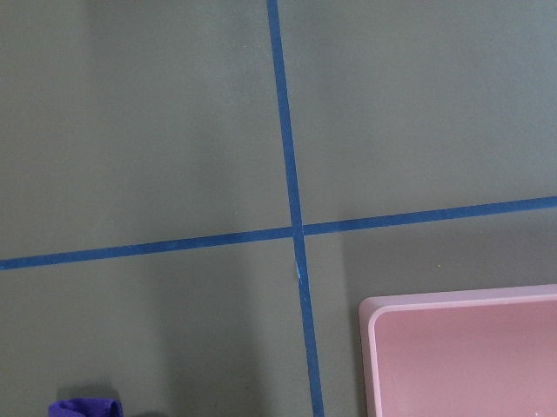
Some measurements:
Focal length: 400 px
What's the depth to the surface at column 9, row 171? 15.6 in
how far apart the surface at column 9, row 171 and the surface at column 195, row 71 8.2 in
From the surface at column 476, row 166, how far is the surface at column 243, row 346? 10.9 in
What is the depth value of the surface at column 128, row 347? 15.0 in
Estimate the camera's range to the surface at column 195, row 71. 15.6 in
